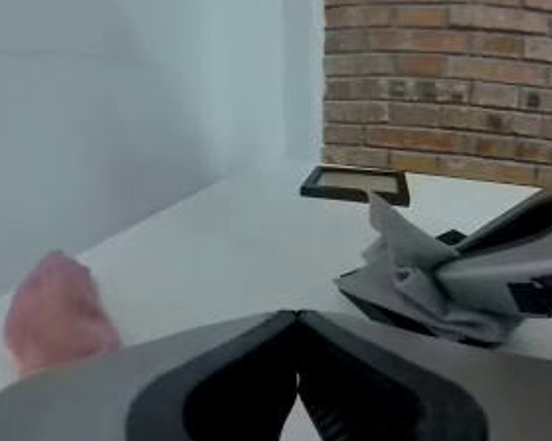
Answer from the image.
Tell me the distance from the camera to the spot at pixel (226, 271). Roughly 26.7 centimetres.
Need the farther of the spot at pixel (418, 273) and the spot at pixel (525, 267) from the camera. That's the spot at pixel (418, 273).
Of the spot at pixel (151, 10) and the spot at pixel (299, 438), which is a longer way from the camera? My answer is the spot at pixel (151, 10).
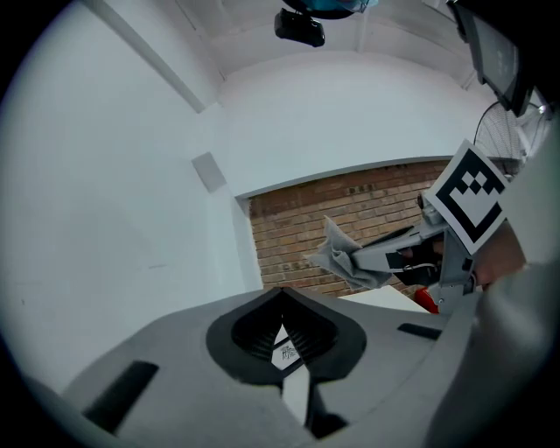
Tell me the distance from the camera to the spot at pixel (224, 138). Roughly 80.2 centimetres.
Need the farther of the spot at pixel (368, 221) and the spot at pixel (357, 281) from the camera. That's the spot at pixel (368, 221).
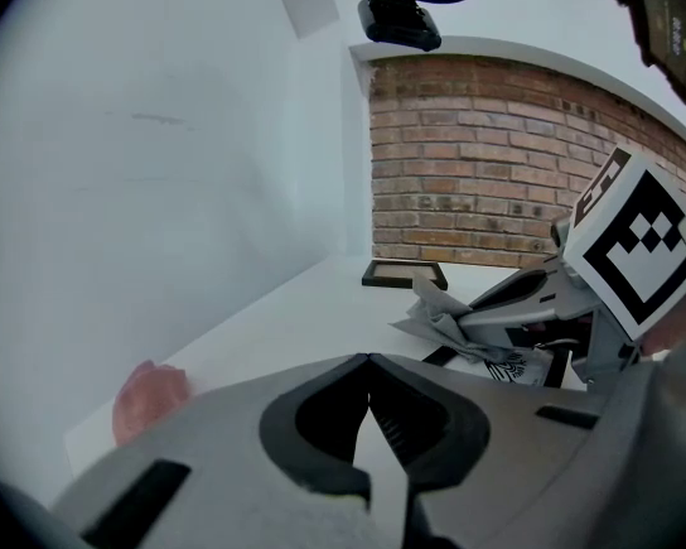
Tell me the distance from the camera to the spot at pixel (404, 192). Roughly 59.6 centimetres.
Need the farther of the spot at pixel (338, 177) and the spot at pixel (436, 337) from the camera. That's the spot at pixel (338, 177).
